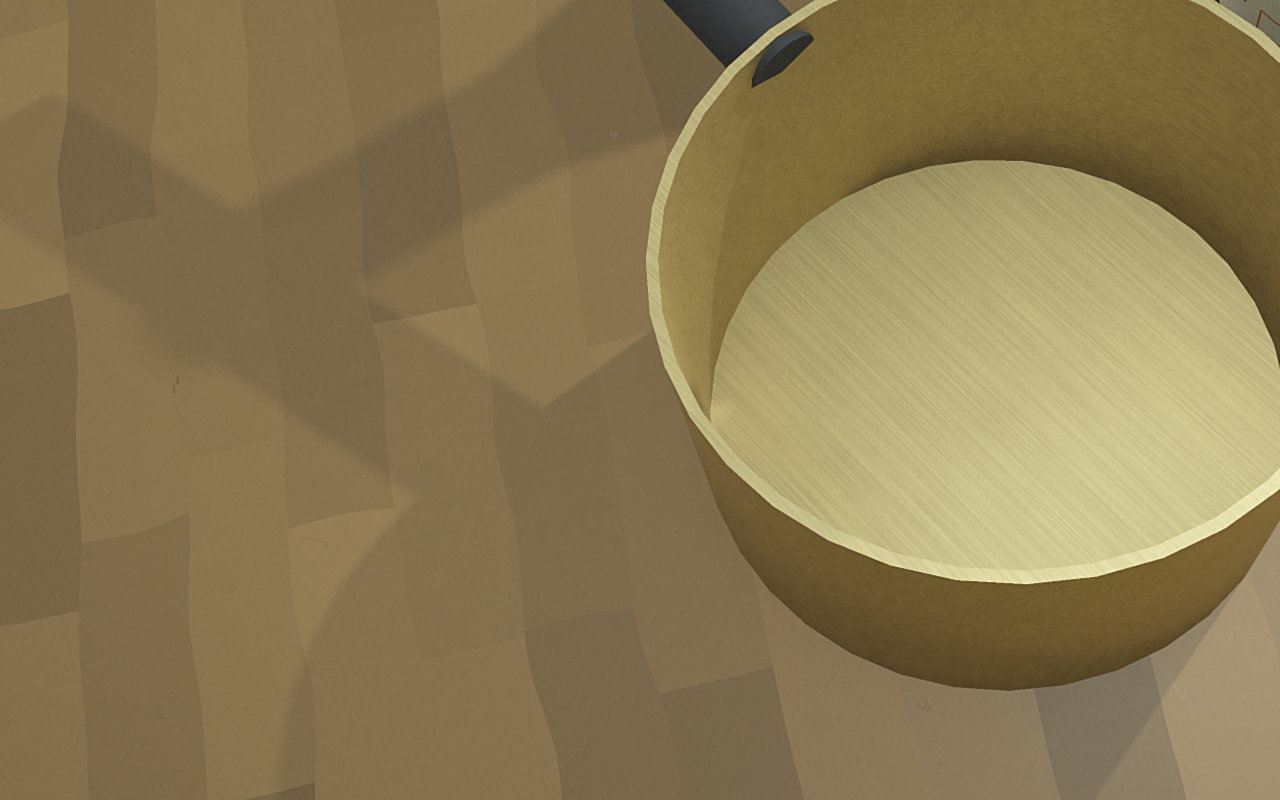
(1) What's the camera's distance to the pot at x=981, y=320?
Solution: That's 51.3 centimetres.
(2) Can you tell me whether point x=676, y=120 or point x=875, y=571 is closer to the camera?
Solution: That would be point x=875, y=571.
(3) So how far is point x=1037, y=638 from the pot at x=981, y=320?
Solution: They're about 11.8 centimetres apart.
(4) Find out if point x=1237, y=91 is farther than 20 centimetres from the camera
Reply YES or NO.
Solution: YES
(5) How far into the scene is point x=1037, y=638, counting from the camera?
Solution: Somewhere near 42.6 centimetres.
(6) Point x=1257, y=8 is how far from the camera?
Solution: Approximately 47.8 centimetres.
